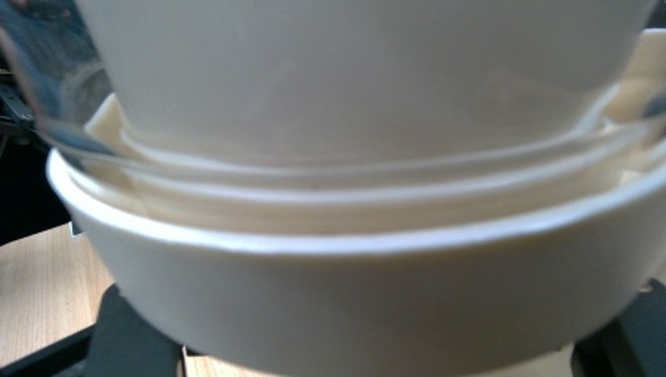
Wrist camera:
Query: The spot at (x=66, y=233) to the spot at (x=77, y=325), how far, in cm? Return JSON.
Result: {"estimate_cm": 15.2}
Query: The spot at (x=55, y=325) to the spot at (x=47, y=318), how far, in cm? Return JSON.
Result: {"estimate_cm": 1.5}
Query: The spot at (x=65, y=239) to the spot at (x=29, y=115), how far, in cm? Return JSON.
Result: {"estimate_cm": 16.1}
Query: Estimate the distance from the camera to the spot at (x=66, y=233). In cm, please. Return JSON.
Result: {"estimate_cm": 36.1}
Query: What is the depth value of the spot at (x=55, y=325), in cm? Return JSON.
Result: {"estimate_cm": 25.5}
Query: Which sits further from the lens, the spot at (x=65, y=259) or the spot at (x=47, y=318)? Return JSON.
Result: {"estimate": "spot at (x=65, y=259)"}
Query: I need to know which is nearer the camera, the spot at (x=77, y=325) or the spot at (x=65, y=239). Return JSON.
Result: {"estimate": "spot at (x=77, y=325)"}
